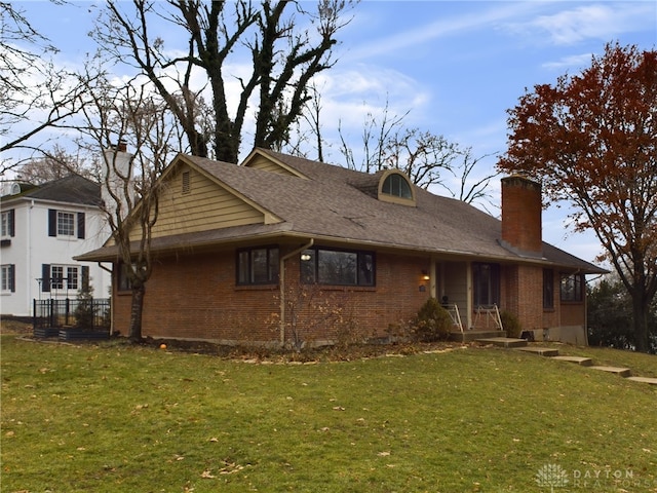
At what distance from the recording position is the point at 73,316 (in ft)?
88.3

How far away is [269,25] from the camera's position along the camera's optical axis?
34.4 m

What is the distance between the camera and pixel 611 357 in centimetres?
1953

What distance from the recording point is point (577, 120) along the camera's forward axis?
24.3 m

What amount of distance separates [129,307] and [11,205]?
50.1 feet

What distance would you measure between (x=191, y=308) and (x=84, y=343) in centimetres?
317

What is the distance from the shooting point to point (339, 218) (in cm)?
1772

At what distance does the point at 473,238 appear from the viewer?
888 inches

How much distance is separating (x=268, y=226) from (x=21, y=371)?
639 cm

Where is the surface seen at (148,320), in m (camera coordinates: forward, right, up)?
(20.44, -5.73, -2.37)

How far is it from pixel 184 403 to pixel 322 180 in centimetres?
1406

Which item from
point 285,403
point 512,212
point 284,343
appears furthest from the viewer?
point 512,212

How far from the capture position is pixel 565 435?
884cm

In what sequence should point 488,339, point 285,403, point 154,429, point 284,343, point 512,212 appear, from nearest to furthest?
point 154,429, point 285,403, point 284,343, point 488,339, point 512,212

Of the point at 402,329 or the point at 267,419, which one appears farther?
the point at 402,329

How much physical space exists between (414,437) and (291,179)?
45.4ft

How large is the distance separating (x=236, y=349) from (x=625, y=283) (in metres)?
17.5

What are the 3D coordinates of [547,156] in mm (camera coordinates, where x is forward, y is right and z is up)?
(24594, 8393, 3440)

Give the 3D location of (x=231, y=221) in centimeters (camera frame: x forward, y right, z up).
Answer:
(1734, -262, 68)

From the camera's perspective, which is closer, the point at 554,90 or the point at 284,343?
the point at 284,343

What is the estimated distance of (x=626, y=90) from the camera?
23.4 metres

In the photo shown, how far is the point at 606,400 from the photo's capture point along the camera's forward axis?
11.9 meters

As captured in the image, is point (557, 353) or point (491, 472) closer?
point (491, 472)
